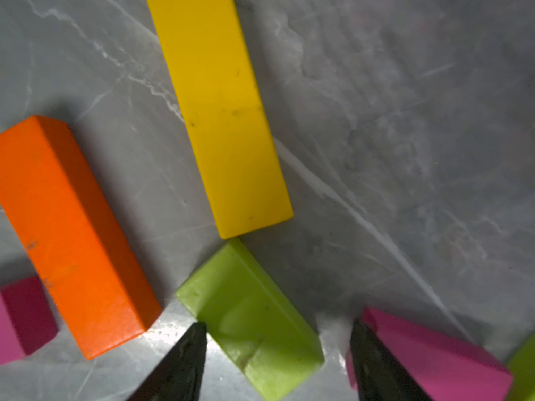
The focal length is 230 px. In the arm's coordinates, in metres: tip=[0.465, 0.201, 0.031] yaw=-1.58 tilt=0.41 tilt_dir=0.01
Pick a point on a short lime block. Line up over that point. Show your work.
Short lime block: pixel (245, 310)
Spot straight below the gripper: (269, 337)
Offset right in the image ≈ -0.010 m
Offset up in the image ≈ 0.011 m
Image right, in the arm's axes = (cos(yaw), sin(yaw)) = (cos(-1.58), sin(-1.58)) = (-0.009, -1.000)
Image up, in the arm's axes = (-sin(yaw), cos(yaw)) = (1.000, -0.009)
Move = offset right · image right + offset up · image up = -0.010 · (-0.009, -1.000) + 0.011 · (1.000, -0.009) = (0.011, 0.010) m
Goal = tip + move = (0.465, 0.201) + (0.011, 0.010) = (0.476, 0.211) m
Length of the move = √(0.011² + 0.010²) = 0.015 m
Lined up to begin with (within 0.02 m)? 0.015 < 0.02, so yes
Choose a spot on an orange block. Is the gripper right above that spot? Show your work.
Orange block: pixel (61, 234)
Spot straight below the gripper: (269, 337)
Offset right in the image ≈ -0.084 m
Offset up in the image ≈ 0.039 m
Image right, in the arm's axes = (cos(yaw), sin(yaw)) = (cos(-1.58), sin(-1.58)) = (-0.009, -1.000)
Image up, in the arm's axes = (-sin(yaw), cos(yaw)) = (1.000, -0.009)
Move = offset right · image right + offset up · image up = -0.084 · (-0.009, -1.000) + 0.039 · (1.000, -0.009) = (0.040, 0.084) m
Goal = tip + move = (0.465, 0.201) + (0.040, 0.084) = (0.505, 0.285) m
Length of the move = √(0.040² + 0.084²) = 0.093 m
Lined up (within 0.02 m)? 0.093 ≥ 0.02, so no
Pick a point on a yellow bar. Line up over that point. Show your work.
Yellow bar: pixel (220, 119)
Spot straight below the gripper: (269, 337)
Offset right in the image ≈ -0.020 m
Offset up in the image ≈ 0.081 m
Image right, in the arm's axes = (cos(yaw), sin(yaw)) = (cos(-1.58), sin(-1.58)) = (-0.009, -1.000)
Image up, in the arm's axes = (-sin(yaw), cos(yaw)) = (1.000, -0.009)
Move = offset right · image right + offset up · image up = -0.020 · (-0.009, -1.000) + 0.081 · (1.000, -0.009) = (0.081, 0.019) m
Goal = tip + move = (0.465, 0.201) + (0.081, 0.019) = (0.546, 0.220) m
Length of the move = √(0.081² + 0.019²) = 0.083 m
Lined up to begin with (within 0.02 m)? 0.083 ≥ 0.02, so no
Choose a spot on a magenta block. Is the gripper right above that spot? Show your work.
Magenta block: pixel (433, 364)
Spot straight below the gripper: (269, 337)
Offset right in the image ≈ 0.068 m
Offset up in the image ≈ -0.011 m
Image right, in the arm's axes = (cos(yaw), sin(yaw)) = (cos(-1.58), sin(-1.58)) = (-0.009, -1.000)
Image up, in the arm's axes = (-sin(yaw), cos(yaw)) = (1.000, -0.009)
Move = offset right · image right + offset up · image up = 0.068 · (-0.009, -1.000) + (-0.011) · (1.000, -0.009) = (-0.012, -0.068) m
Goal = tip + move = (0.465, 0.201) + (-0.012, -0.068) = (0.453, 0.133) m
Length of the move = √((-0.012)² + (-0.068)²) = 0.069 m
Lined up (within 0.02 m)? 0.069 ≥ 0.02, so no
